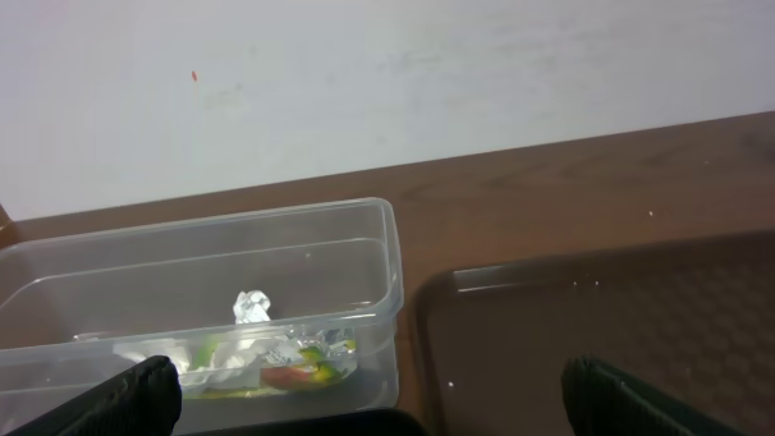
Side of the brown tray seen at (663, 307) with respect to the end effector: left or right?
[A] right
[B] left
A
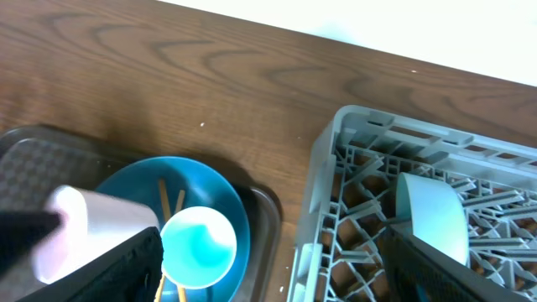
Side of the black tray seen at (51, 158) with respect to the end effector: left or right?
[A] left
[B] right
A
